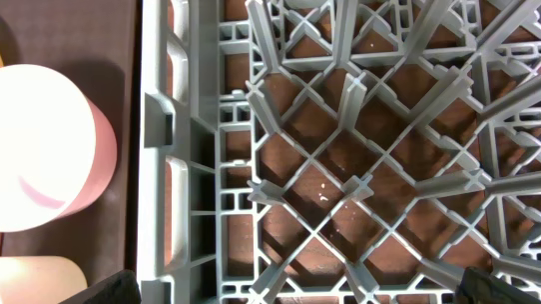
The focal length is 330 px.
How far left or right should I steer the arm to line up with the pink bowl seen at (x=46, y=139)?
Answer: About 8.3 inches to the left, I think.
After going 16 inches forward, am I still short of the pink bowl?
Answer: no
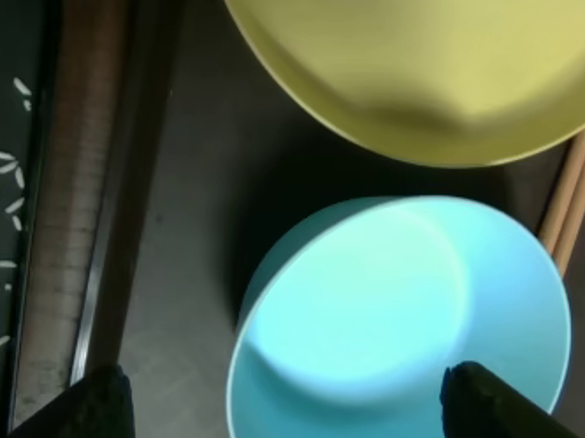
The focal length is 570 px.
How far left or right should I steer the arm to line up with the blue bowl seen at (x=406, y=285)?
Answer: About 1.9 inches to the right, I think.
After going 2 inches forward, am I still short of the blue bowl?
Answer: yes
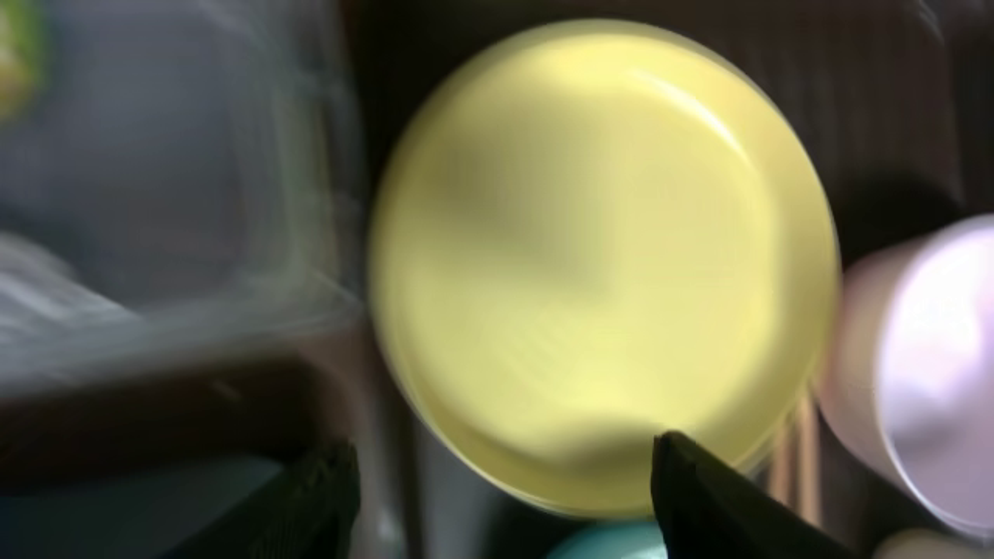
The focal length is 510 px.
How far left or right should I steer the arm to line up with the pale yellow plate seen at (x=606, y=261)?
Answer: About 1.8 inches to the right, I think.
After going 7 inches forward, am I still short of the pale yellow plate seen at (x=606, y=261)?
Answer: no
